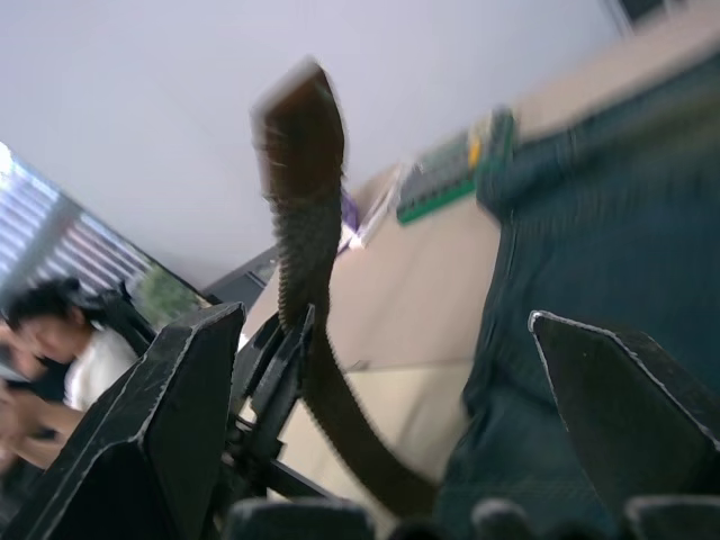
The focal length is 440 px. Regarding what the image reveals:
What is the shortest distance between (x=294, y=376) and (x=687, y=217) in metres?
0.242

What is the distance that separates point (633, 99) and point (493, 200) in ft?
0.455

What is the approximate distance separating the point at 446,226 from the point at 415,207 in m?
0.065

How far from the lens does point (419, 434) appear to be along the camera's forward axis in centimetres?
29.9

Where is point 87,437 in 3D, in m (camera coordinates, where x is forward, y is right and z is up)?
(0.058, -0.037, -0.022)

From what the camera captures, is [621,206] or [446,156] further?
[446,156]

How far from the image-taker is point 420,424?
1.000 ft

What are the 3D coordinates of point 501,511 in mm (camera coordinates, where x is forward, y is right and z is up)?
(53, 17, -29)

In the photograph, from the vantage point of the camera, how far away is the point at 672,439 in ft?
0.208

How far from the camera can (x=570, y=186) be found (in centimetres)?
34.7

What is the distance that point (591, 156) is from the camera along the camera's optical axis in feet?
1.117

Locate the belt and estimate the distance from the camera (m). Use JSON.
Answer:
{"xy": [298, 215], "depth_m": 0.167}

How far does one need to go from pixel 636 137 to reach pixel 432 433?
261 mm

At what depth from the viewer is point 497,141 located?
0.483 metres

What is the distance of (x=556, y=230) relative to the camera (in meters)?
0.329

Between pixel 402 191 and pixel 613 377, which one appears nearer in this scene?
pixel 613 377

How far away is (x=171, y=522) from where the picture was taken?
0.209 feet

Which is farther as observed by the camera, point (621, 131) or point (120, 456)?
point (621, 131)
